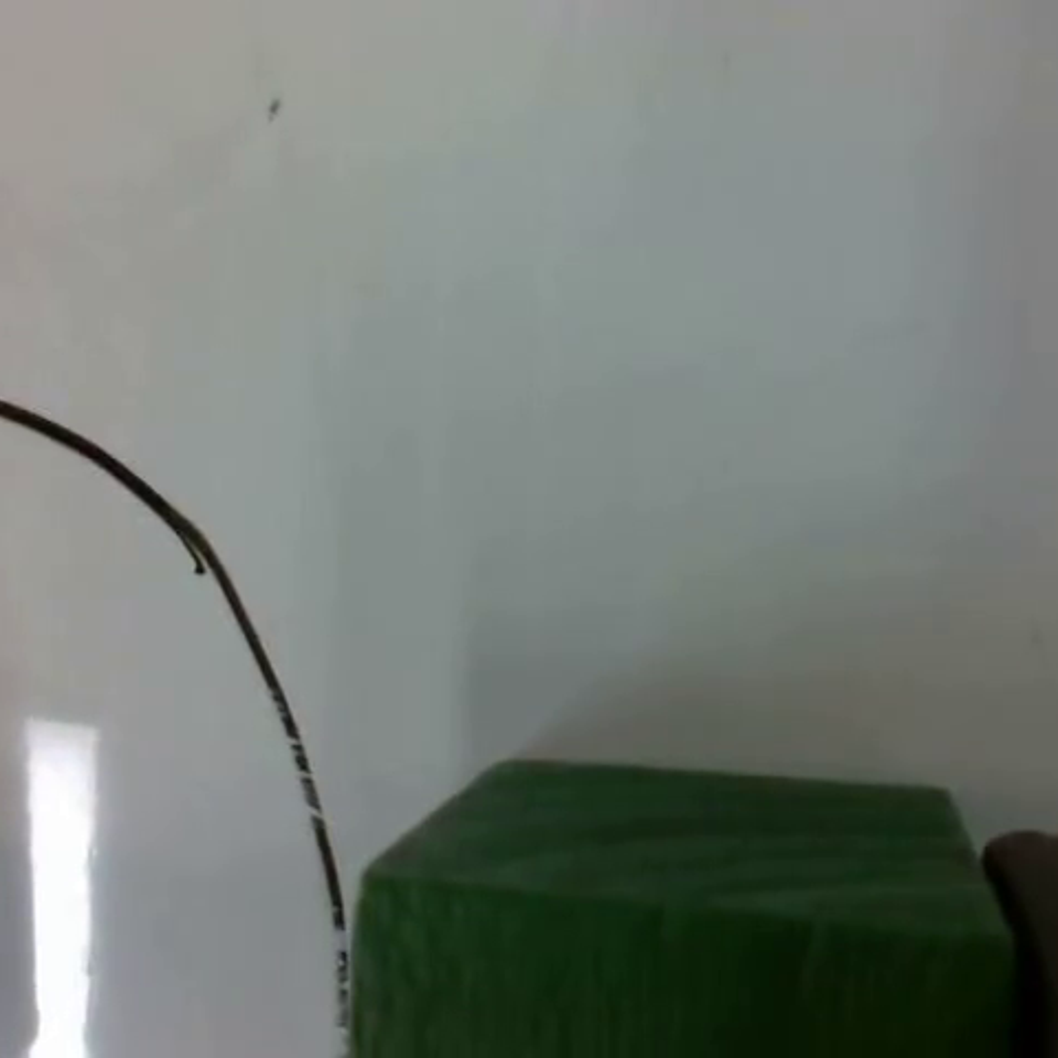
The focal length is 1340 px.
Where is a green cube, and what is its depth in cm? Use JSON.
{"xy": [578, 909], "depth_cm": 10.7}
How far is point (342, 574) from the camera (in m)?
0.162
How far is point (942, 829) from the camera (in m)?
0.133
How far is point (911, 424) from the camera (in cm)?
14.7
